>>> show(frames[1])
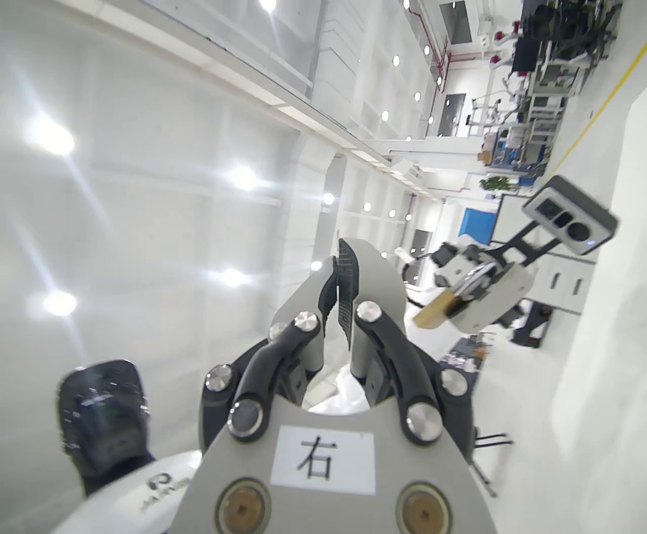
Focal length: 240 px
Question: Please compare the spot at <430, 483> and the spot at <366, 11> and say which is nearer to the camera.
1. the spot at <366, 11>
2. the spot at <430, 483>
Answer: 2. the spot at <430, 483>

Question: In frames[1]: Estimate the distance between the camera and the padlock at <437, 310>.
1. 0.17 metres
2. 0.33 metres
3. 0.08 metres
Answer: 1. 0.17 metres

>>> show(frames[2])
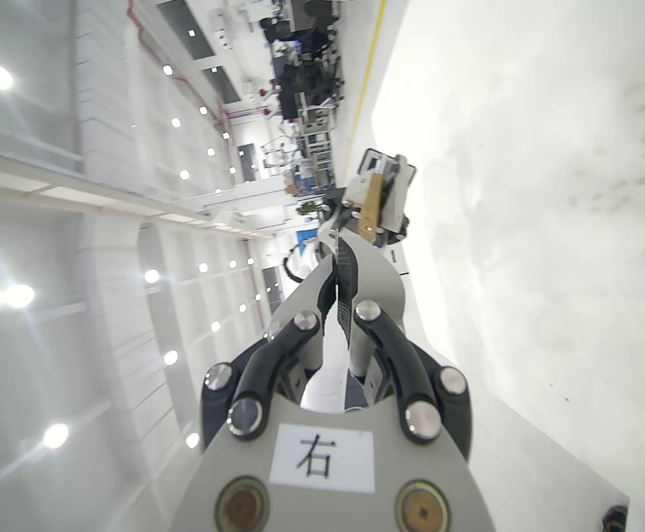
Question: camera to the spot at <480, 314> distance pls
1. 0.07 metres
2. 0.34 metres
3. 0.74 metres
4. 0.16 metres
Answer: 2. 0.34 metres

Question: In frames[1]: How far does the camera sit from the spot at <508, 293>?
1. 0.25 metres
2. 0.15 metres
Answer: 2. 0.15 metres

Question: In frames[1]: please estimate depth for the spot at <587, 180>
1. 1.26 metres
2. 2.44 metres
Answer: 2. 2.44 metres

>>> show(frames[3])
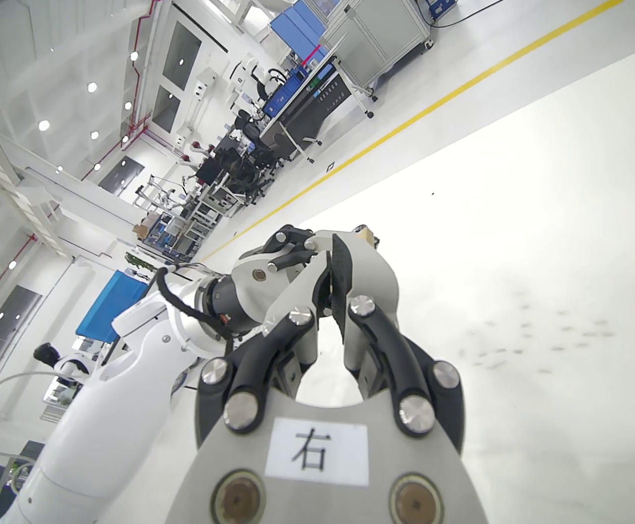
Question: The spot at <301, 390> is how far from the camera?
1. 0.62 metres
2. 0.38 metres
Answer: 2. 0.38 metres

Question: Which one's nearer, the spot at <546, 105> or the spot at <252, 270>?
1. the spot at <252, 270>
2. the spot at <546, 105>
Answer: 1. the spot at <252, 270>

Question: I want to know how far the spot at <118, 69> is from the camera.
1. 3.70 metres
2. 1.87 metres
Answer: 1. 3.70 metres

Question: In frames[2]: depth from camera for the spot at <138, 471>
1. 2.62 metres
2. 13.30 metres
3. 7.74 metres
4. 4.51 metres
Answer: 1. 2.62 metres

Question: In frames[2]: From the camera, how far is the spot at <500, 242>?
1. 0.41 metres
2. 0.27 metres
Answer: 2. 0.27 metres

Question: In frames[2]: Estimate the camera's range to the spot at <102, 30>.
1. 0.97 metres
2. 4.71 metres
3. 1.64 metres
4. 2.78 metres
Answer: 4. 2.78 metres

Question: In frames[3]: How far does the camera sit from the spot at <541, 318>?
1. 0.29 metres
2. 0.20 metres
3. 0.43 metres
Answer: 2. 0.20 metres

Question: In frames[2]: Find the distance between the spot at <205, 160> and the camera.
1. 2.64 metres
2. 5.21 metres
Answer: 2. 5.21 metres

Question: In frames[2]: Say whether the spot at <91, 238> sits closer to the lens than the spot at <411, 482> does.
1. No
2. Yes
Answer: 1. No

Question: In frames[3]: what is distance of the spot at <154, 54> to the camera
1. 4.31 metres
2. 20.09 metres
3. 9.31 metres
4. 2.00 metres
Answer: 1. 4.31 metres

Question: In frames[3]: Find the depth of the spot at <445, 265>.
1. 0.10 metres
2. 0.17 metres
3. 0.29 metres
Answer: 3. 0.29 metres

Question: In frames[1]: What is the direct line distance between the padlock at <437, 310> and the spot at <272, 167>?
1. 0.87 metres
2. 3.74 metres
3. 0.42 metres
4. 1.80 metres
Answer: 2. 3.74 metres

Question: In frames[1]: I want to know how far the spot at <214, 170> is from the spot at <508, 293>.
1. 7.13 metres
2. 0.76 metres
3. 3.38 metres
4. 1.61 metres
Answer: 3. 3.38 metres

